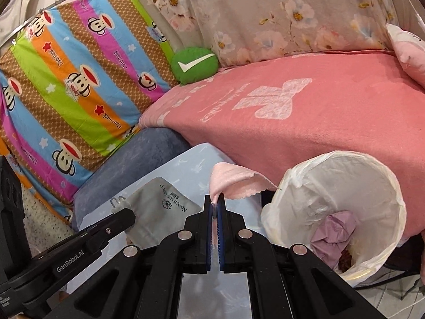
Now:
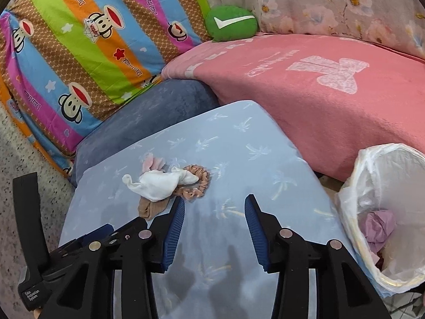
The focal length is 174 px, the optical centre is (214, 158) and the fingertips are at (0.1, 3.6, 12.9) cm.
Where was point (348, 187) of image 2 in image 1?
[267, 205]
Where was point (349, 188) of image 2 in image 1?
[268, 205]
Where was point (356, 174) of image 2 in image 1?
[279, 192]
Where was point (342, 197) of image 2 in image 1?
[262, 213]
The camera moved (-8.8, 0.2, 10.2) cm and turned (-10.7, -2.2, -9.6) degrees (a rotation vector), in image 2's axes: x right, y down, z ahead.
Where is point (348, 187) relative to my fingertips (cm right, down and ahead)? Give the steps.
Match in image 1: (267, 205)
Lens distortion: too large to triangulate
Depth ≈ 17.7 cm
Right of the camera ≈ 17.8 cm
Down from the camera ≈ 3.8 cm
Offset = (right, down, depth) − fingertips = (17.8, 3.8, 17.7) − (0.1, 3.6, 12.9) = (17.7, 0.2, 4.8) cm
Between the fingers? no
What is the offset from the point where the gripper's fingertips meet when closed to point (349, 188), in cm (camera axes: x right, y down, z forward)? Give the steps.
Match in image 1: (268, 205)
Lens distortion: too large to triangulate
Depth ≈ 17.6 cm
Right of the camera ≈ 17.8 cm
Down from the camera ≈ 3.8 cm
Offset = (right, down, depth) − fingertips = (17.8, 3.8, 17.6) − (0.1, 3.6, 12.9) = (17.7, 0.2, 4.7) cm
Between the fingers? no
